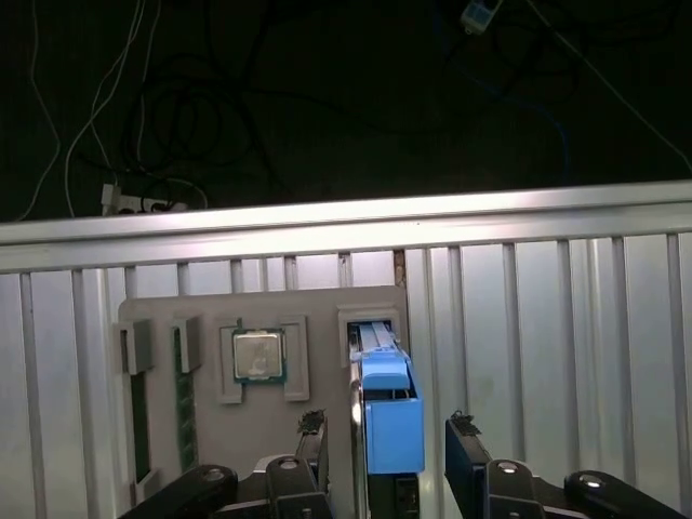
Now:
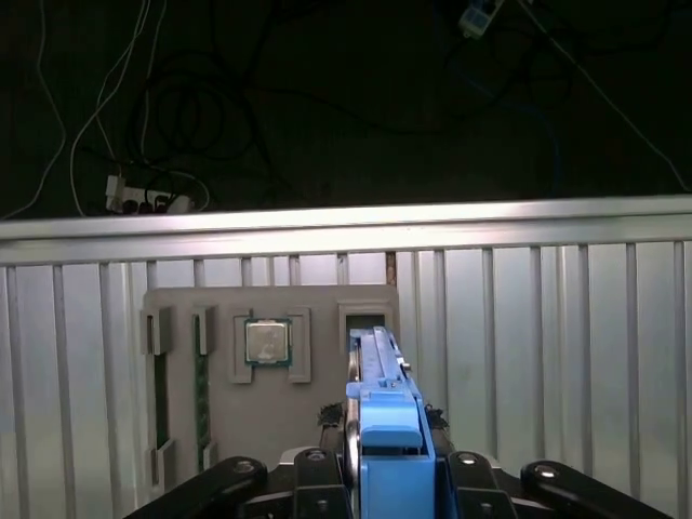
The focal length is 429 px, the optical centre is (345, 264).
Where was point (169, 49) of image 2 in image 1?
[163, 54]
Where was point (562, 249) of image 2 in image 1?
[594, 242]
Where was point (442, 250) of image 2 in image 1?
[457, 246]
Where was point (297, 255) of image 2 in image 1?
[294, 256]
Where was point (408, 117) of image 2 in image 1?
[410, 116]
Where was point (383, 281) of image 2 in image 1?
[390, 283]
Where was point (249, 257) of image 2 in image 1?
[239, 260]
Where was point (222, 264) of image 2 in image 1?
[209, 268]
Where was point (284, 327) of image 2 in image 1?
[277, 337]
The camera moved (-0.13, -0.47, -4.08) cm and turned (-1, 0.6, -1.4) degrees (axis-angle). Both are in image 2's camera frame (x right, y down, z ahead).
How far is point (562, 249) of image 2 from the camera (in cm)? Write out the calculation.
Match in image 1: (594, 242)
Lens distortion: small
Without the rotation = (594, 242) rotated by (1, -0.6, 1.4) degrees = (589, 241)
Disparity in x = 589 - 562 = 27 px
Pixels from centre = 589 - 345 = 244 px
Depth = (focal length * move right - pixels from centre * move ahead) / disparity = (429 * (-0.13) - 244 * (-4.08)) / 27 = (-55.77 - (-995.52)) / 27 = 939.75 / 27 = 34.8 cm
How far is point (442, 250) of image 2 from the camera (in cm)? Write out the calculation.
Match in image 1: (457, 246)
Lens distortion: small
Without the rotation = (457, 246) rotated by (1, -0.6, 1.4) degrees = (453, 241)
Disparity in x = 453 - 442 = 11 px
Pixels from centre = 453 - 345 = 108 px
Depth = (focal length * move right - pixels from centre * move ahead) / disparity = (429 * (-0.13) - 108 * (-4.08)) / 11 = (-55.77 - (-440.64)) / 11 = 384.87 / 11 = 35.0 cm
